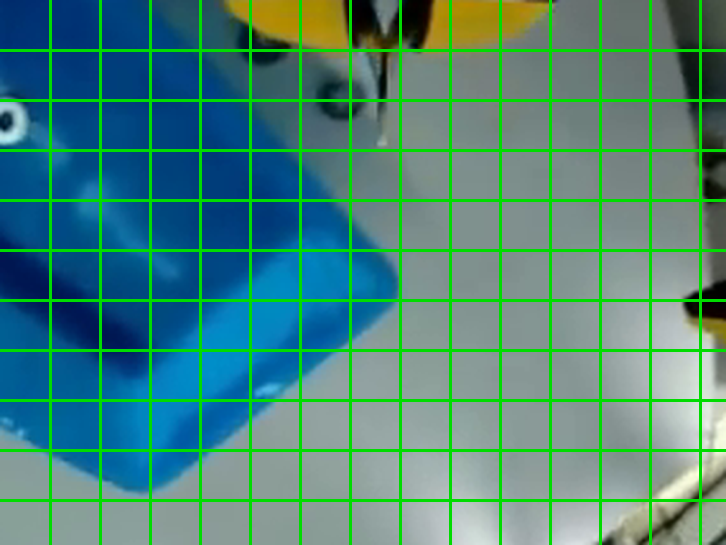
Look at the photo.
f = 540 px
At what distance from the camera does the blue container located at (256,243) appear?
about 0.193 m
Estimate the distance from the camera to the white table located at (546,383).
about 0.316 m
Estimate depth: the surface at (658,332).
about 0.333 m
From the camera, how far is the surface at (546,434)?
about 0.357 m
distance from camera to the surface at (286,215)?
about 0.190 m
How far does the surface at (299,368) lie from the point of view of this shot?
about 0.168 m
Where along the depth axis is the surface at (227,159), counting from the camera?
about 0.173 m
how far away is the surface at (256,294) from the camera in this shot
about 0.192 m
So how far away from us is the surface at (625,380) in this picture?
about 0.356 m
